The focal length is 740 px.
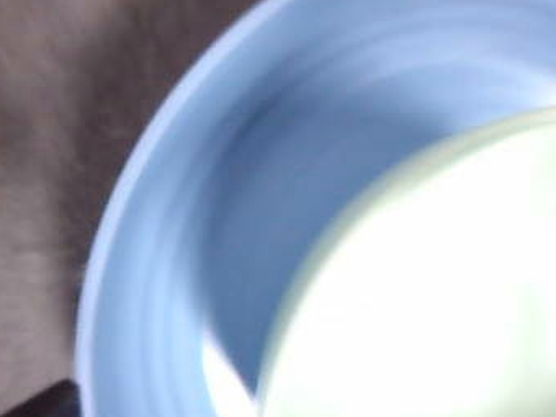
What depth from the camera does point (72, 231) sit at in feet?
0.594

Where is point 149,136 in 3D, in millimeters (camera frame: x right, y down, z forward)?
(-26, -15, 156)

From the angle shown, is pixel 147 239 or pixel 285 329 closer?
pixel 285 329

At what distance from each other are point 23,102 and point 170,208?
0.041 metres

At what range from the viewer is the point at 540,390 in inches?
8.34

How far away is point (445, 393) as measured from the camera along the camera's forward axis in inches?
8.16

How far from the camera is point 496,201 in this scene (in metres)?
0.196

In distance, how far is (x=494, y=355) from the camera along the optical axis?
209 mm

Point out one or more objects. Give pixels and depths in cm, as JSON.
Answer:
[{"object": "bowl", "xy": [515, 381], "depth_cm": 21.1}]

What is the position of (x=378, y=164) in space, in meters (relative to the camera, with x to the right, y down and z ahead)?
(0.026, -0.011, 0.189)

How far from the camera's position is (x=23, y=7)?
0.554 ft

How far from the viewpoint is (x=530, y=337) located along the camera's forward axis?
0.209m

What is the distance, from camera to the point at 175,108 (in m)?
0.156

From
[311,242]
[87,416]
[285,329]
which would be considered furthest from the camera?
[311,242]

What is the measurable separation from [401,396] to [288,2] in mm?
110

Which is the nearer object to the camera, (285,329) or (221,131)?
(285,329)

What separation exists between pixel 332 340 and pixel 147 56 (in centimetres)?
8.4
